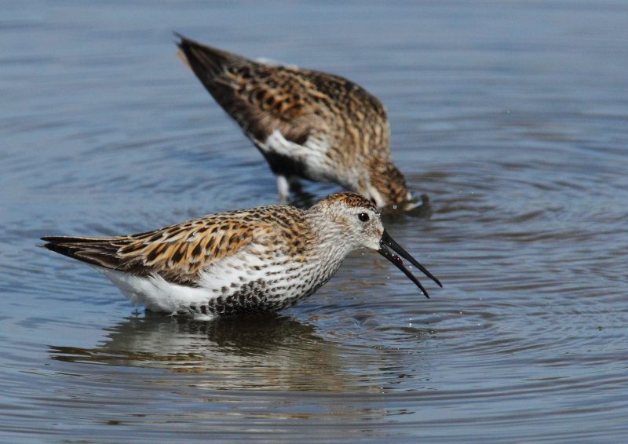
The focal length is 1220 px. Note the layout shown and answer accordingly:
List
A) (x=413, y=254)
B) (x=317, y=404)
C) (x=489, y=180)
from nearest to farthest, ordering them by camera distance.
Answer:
(x=317, y=404), (x=413, y=254), (x=489, y=180)

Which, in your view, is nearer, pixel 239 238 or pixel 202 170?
pixel 239 238

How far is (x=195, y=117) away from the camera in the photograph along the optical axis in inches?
661

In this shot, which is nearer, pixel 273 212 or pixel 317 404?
pixel 317 404

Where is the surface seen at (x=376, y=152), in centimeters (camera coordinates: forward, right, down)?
(1438, 73, -82)

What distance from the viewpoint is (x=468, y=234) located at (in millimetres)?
12500

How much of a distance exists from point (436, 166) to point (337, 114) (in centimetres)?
141

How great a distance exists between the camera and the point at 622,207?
1308 cm

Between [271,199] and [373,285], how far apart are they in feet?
11.1

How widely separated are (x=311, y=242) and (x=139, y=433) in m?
2.84

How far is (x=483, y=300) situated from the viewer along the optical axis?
10516 millimetres

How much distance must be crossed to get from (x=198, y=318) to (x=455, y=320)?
2158mm

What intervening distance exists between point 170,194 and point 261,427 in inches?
247

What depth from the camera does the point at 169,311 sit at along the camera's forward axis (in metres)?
10.4

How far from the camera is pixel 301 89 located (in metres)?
14.7

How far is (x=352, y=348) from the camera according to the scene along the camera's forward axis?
9.52 metres

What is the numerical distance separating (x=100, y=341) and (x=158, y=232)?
3.84 ft

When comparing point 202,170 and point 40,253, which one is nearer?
point 40,253

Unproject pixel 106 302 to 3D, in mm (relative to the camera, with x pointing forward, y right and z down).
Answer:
(10781, -1829, 709)

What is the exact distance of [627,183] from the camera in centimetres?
1389

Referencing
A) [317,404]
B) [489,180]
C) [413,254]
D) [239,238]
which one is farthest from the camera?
[489,180]

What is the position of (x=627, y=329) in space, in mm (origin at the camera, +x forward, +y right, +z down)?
(9688, 2482, 854)

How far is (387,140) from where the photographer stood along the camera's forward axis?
1456 centimetres
